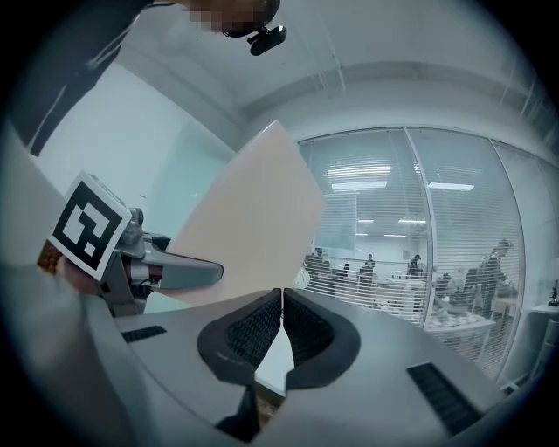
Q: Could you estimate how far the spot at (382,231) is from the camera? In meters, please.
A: approximately 0.726m
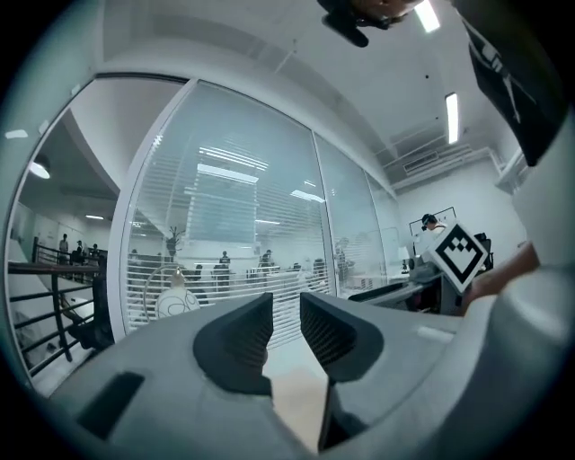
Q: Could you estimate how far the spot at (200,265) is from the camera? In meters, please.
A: approximately 0.466m
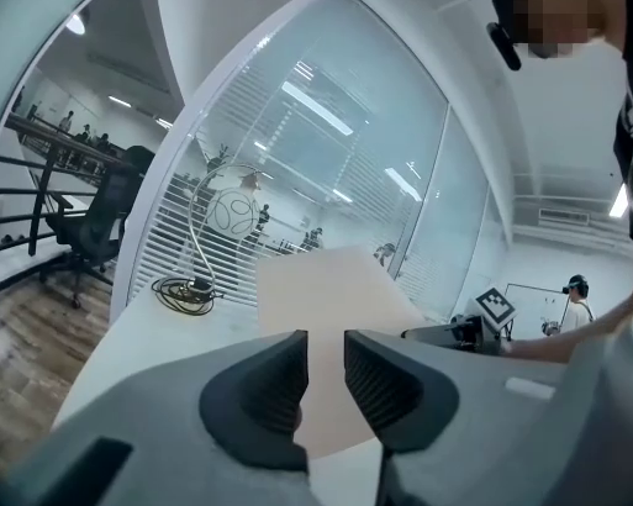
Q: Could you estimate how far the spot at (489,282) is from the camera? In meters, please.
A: approximately 1.927m
